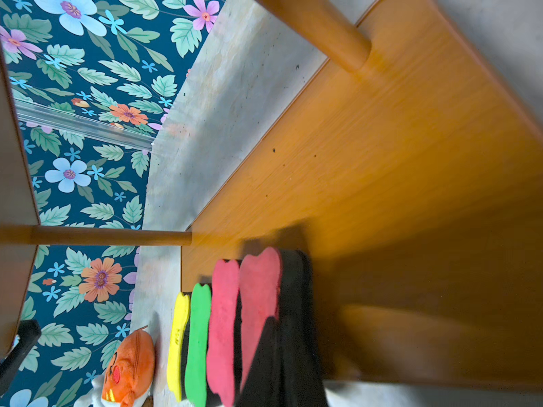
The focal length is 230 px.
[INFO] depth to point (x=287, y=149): 14.7cm
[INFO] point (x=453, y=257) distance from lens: 7.2cm
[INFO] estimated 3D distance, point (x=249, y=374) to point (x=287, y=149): 11.4cm
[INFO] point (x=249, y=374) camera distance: 6.5cm
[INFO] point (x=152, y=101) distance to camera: 56.7cm
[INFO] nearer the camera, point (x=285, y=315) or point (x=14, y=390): Point (x=285, y=315)
